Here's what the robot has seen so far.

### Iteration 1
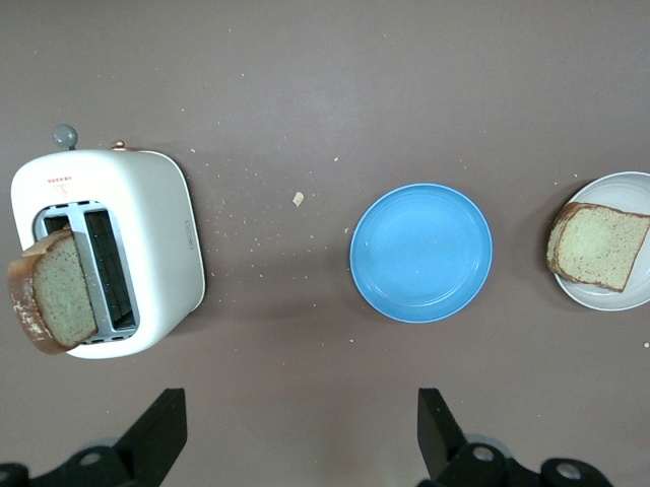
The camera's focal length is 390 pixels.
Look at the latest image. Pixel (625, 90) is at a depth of 52.9 cm.
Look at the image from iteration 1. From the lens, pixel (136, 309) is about 41.2 cm away.

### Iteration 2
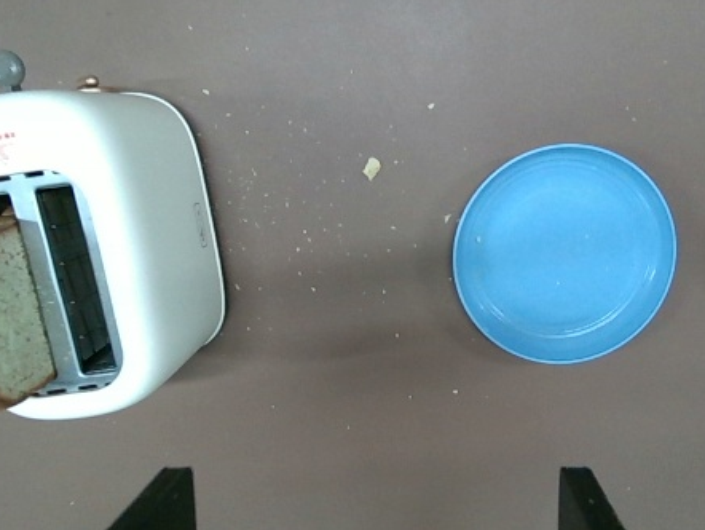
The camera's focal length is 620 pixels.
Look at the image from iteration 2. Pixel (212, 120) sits 55.5 cm from the camera.

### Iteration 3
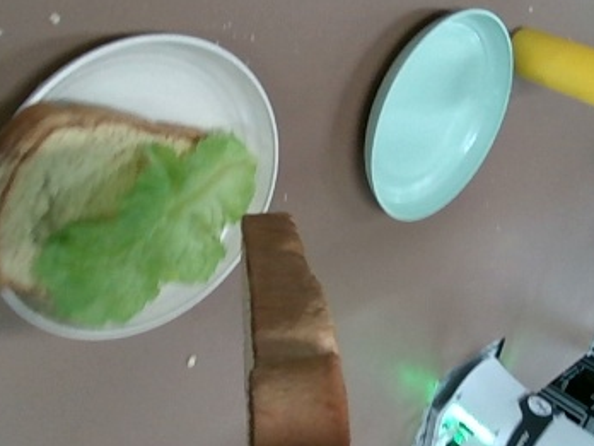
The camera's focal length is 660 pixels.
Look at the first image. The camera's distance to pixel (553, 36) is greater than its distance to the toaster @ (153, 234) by 9.5 cm.

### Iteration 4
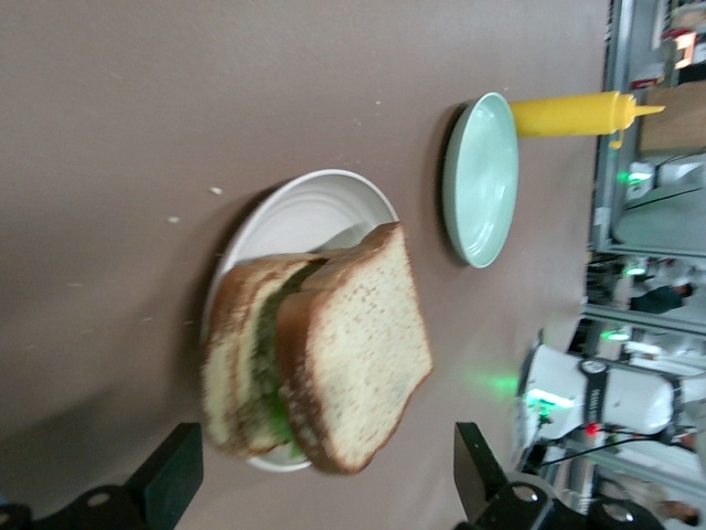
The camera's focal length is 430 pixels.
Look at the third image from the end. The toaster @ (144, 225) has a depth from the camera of 43.5 cm.
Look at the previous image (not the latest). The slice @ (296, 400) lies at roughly 11.4 cm from the camera.
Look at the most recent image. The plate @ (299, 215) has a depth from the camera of 27.5 cm.
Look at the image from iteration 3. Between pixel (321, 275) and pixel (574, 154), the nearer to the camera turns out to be pixel (321, 275).
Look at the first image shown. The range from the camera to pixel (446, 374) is 60.6 cm.
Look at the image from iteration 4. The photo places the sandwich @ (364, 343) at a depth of 23.4 cm.
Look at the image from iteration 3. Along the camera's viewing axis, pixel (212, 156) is 40.5 cm out.
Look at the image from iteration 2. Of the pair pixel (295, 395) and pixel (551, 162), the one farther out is pixel (295, 395).
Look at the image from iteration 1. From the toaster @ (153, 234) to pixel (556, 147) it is 53.4 cm.
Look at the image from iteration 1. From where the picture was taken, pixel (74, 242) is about 40.2 cm away.
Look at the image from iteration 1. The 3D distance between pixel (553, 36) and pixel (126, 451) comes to 63.4 cm.
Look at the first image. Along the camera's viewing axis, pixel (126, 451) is 11.2 cm out.
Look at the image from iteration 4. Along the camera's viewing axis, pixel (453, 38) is 43.8 cm out.
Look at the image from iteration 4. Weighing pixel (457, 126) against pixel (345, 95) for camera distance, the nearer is pixel (345, 95).
